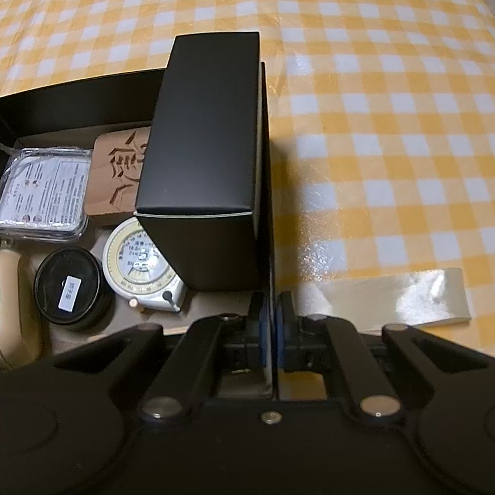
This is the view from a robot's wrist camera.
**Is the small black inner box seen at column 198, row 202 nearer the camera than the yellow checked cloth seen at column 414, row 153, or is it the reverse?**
small black inner box

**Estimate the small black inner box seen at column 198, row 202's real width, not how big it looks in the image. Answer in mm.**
42

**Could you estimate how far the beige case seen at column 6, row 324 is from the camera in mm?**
157

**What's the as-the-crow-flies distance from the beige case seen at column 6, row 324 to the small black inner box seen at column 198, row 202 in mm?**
141

